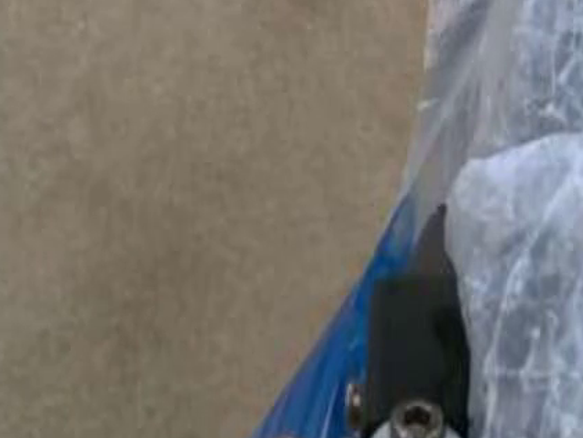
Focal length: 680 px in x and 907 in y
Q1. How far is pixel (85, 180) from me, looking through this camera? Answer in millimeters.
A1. 462 millimeters.

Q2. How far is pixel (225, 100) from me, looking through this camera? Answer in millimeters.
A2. 485 millimeters.

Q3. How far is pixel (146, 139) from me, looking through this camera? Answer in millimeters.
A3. 474 millimeters.

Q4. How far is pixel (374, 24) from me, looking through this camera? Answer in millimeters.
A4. 510 millimeters.

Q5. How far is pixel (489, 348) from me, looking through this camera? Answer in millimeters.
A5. 91 millimeters.

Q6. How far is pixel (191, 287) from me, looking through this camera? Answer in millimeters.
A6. 434 millimeters.

